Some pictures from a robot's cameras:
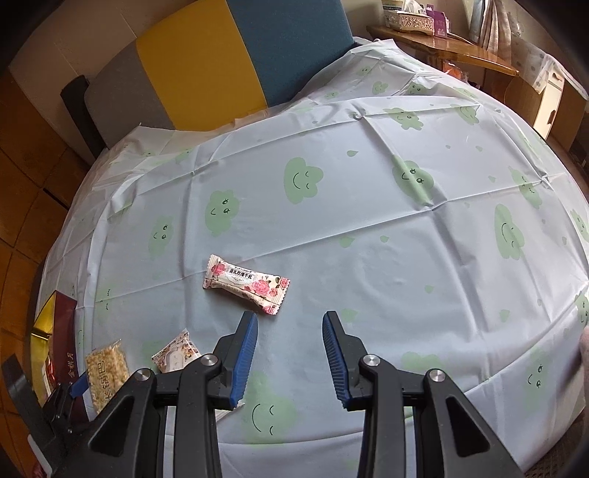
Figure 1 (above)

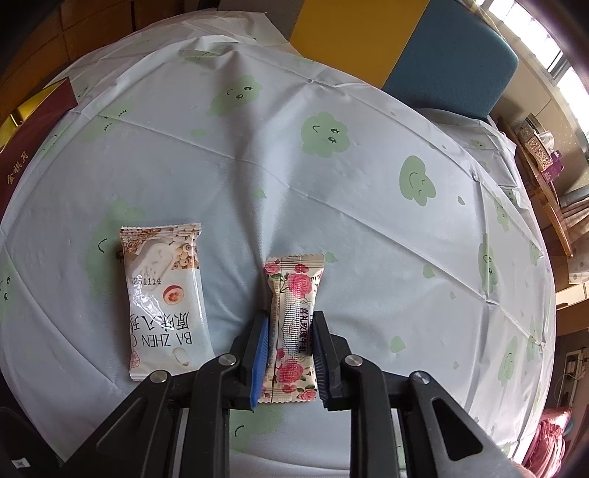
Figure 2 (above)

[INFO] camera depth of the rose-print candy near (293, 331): 11.0 cm
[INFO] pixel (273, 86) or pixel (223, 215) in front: pixel (223, 215)
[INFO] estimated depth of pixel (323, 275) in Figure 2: 13.6 cm
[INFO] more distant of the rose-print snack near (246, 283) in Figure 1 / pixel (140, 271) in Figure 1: pixel (140, 271) in Figure 1
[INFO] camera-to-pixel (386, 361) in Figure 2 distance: 12.5 cm
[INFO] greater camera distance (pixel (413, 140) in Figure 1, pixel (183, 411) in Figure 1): pixel (413, 140) in Figure 1
